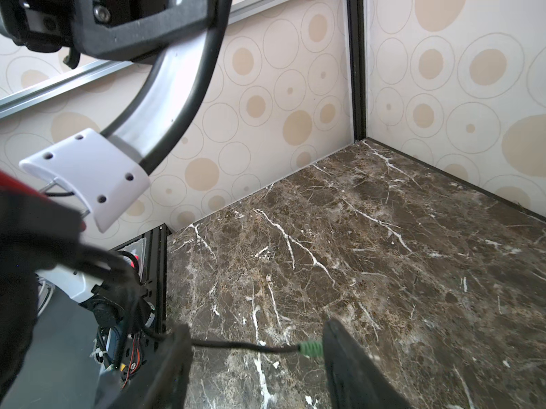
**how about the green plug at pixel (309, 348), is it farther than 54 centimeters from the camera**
no

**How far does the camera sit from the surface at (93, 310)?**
37.8 centimeters

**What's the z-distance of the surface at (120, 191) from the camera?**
11.0 centimeters

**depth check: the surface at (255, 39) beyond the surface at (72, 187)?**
yes

